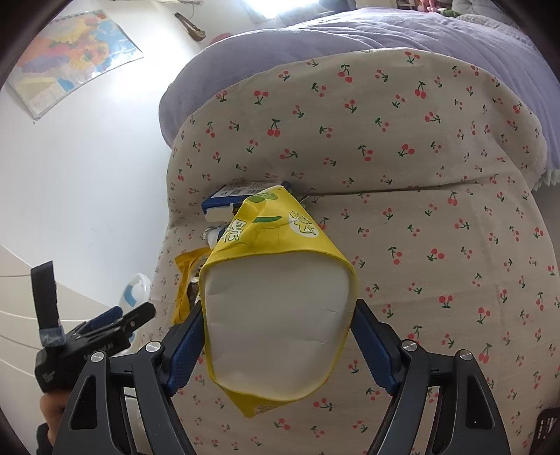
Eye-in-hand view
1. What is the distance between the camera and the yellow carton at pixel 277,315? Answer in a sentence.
The camera is separated from the yellow carton at pixel 277,315 by 9.0cm.
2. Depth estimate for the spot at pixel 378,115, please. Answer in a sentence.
Measured from the camera, the spot at pixel 378,115 is 15.4cm away.
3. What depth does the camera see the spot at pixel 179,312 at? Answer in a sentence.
Looking through the camera, the spot at pixel 179,312 is about 24.3cm away.
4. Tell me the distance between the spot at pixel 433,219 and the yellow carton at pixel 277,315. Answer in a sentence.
The yellow carton at pixel 277,315 lies at a distance from the spot at pixel 433,219 of about 18.8cm.
